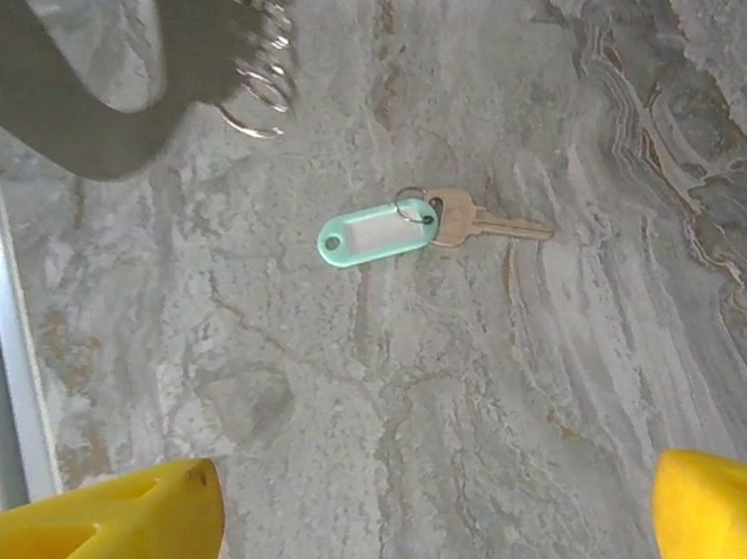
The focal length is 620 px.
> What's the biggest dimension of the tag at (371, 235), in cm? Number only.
4.9
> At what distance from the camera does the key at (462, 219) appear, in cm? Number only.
25.0
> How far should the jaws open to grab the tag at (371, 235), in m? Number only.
0.021
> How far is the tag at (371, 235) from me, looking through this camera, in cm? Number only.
24.7
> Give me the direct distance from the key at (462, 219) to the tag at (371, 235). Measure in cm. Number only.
3.7
